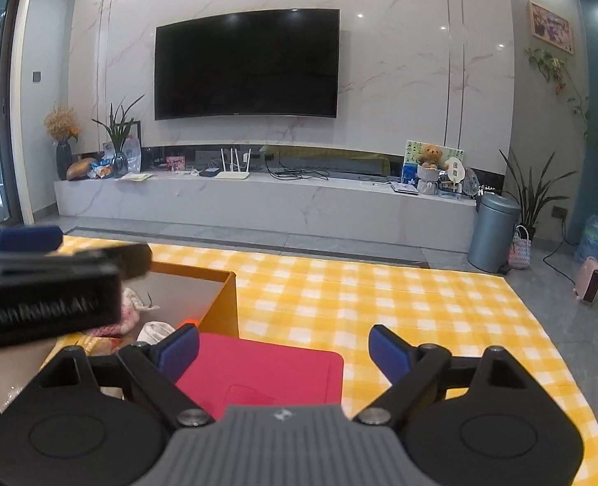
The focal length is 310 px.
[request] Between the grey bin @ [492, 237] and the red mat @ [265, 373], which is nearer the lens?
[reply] red mat
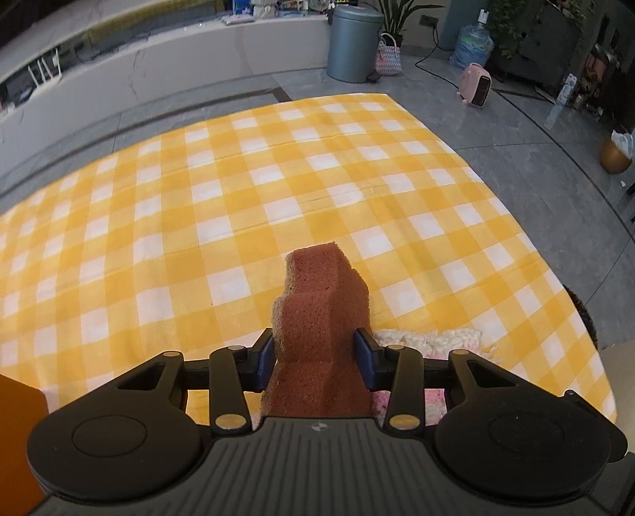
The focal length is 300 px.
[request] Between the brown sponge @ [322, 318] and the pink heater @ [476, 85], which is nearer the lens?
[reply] brown sponge
